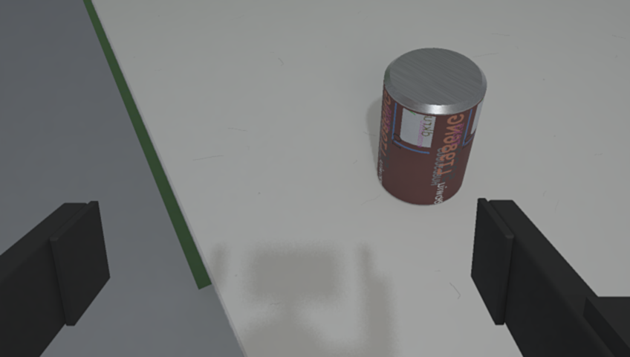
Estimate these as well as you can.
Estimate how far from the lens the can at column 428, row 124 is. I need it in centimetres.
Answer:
About 38.1 cm
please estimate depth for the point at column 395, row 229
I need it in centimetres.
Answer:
About 43.9 cm
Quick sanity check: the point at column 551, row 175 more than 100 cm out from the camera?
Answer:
No
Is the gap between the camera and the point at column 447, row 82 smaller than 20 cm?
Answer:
No
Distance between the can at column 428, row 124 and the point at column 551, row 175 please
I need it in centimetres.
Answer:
About 15.8 cm
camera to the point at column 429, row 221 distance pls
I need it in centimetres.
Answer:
About 44.4 cm
